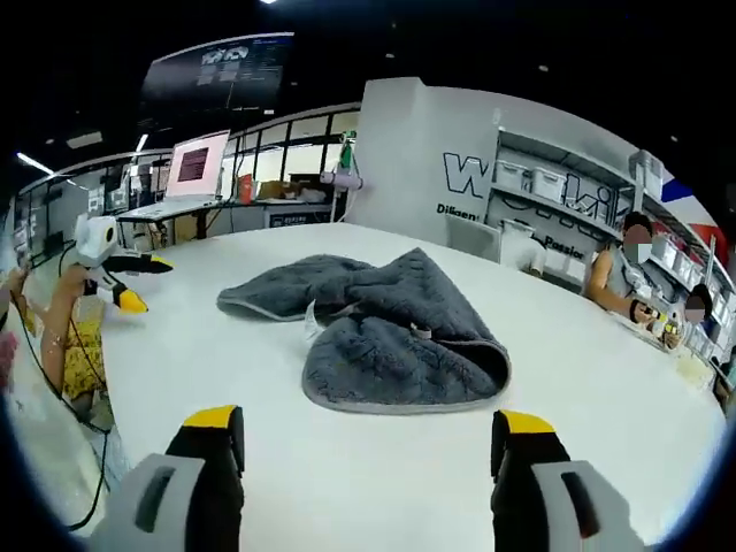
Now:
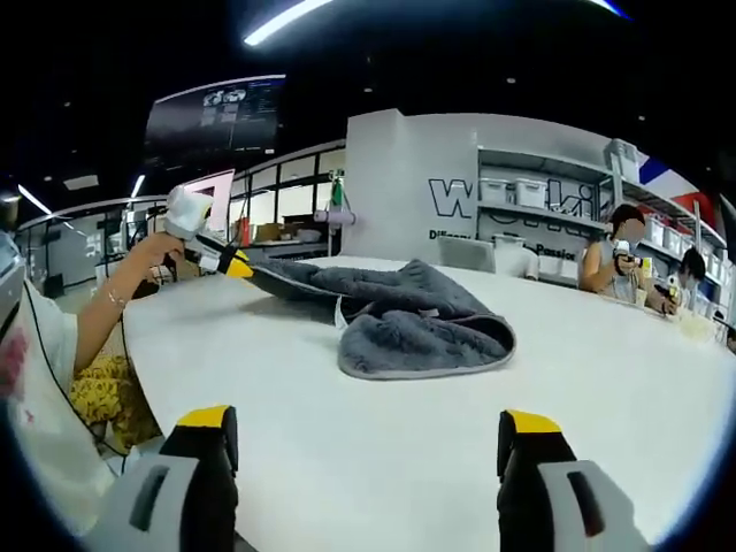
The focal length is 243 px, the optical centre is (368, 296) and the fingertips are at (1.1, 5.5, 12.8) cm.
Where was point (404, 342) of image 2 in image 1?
[379, 365]
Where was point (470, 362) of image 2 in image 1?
[451, 398]
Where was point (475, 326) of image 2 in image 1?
[467, 352]
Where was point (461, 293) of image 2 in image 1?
[463, 306]
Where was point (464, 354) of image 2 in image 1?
[445, 387]
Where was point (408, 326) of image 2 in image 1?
[388, 344]
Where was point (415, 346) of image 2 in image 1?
[391, 371]
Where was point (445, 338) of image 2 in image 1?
[429, 363]
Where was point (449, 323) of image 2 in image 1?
[437, 345]
